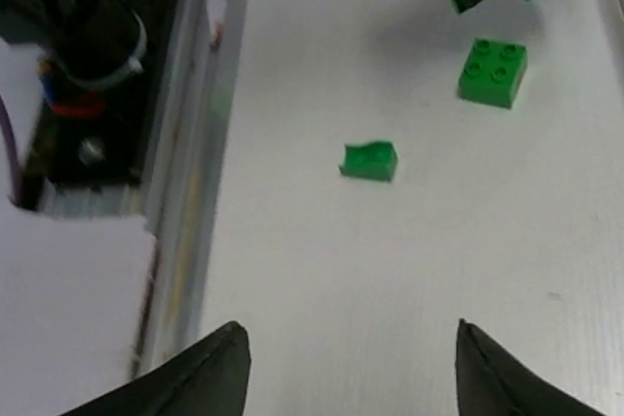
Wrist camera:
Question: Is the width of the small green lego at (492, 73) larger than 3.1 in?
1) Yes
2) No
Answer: 2)

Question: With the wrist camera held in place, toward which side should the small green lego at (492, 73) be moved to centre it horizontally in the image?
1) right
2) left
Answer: 2)

